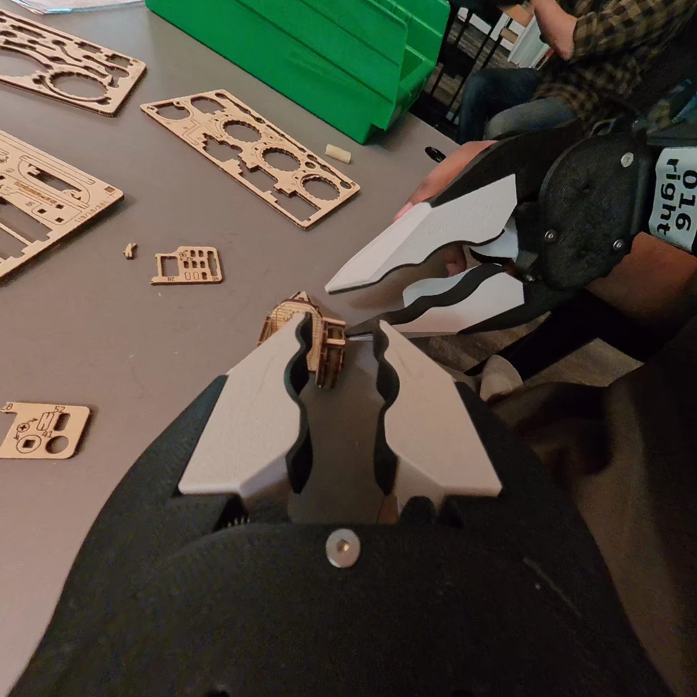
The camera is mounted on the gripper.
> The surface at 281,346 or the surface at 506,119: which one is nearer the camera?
the surface at 281,346
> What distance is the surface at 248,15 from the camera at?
0.277 meters
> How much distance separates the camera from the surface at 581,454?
0.180 meters
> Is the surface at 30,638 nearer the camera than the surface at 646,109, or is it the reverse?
the surface at 30,638
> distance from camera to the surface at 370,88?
0.284 meters
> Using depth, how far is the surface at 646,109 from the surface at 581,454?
1.983 meters
